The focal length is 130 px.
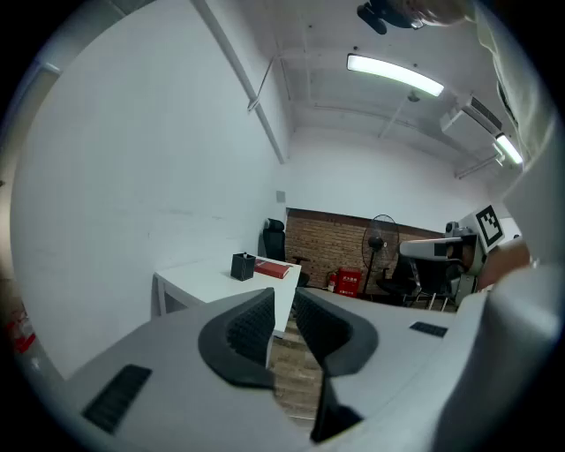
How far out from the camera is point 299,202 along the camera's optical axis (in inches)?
84.18

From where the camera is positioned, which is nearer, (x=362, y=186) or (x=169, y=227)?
(x=169, y=227)

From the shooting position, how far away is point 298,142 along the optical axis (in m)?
2.21

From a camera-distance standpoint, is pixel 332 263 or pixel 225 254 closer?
pixel 225 254

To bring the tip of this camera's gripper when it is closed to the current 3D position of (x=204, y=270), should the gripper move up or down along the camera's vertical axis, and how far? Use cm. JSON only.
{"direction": "down", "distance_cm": 18.6}

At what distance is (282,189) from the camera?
2101mm

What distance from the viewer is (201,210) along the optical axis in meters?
0.71

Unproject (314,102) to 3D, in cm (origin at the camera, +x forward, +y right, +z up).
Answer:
(168.5, 51.5, 198.2)

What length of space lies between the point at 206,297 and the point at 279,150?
1875 millimetres

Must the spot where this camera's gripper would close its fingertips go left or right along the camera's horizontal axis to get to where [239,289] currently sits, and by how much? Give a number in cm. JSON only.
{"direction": "left", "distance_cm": 19.2}

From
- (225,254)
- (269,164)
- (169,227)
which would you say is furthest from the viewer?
(269,164)

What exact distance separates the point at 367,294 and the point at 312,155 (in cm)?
266.6

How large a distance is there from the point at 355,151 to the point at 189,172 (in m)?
2.49

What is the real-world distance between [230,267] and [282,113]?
2.03 metres

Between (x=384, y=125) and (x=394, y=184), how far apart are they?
1043mm

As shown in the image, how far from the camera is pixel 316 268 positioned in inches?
86.66

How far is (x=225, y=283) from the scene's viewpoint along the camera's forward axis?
0.54 meters

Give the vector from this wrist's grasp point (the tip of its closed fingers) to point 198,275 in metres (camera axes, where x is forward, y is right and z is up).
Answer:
(0.429, -0.403, -0.186)

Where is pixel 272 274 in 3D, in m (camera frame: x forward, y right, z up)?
(0.735, -0.061, -0.289)

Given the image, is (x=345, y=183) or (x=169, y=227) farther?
(x=345, y=183)

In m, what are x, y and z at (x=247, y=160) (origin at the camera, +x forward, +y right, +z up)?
(1.100, -0.315, 0.576)

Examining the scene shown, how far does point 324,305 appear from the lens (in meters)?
0.07

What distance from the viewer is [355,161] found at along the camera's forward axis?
199.8cm

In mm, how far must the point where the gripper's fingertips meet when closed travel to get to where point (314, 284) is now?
2380

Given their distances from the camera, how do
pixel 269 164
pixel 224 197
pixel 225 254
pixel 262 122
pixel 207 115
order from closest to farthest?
pixel 207 115
pixel 224 197
pixel 225 254
pixel 262 122
pixel 269 164

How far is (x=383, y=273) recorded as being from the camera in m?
1.84

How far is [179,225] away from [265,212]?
47.62 inches
